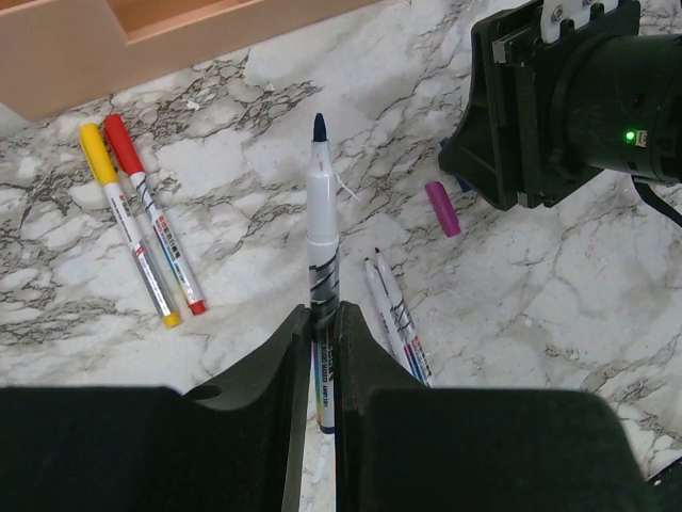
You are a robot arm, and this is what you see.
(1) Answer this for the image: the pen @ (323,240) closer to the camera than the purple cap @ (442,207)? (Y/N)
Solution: Y
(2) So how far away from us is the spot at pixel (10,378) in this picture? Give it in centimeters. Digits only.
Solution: 25.5
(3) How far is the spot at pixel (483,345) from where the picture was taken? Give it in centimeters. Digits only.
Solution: 30.6
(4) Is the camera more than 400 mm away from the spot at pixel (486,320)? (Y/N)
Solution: N
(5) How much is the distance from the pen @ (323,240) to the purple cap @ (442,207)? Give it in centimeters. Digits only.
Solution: 19.1
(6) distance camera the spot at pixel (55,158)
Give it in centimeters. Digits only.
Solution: 27.1
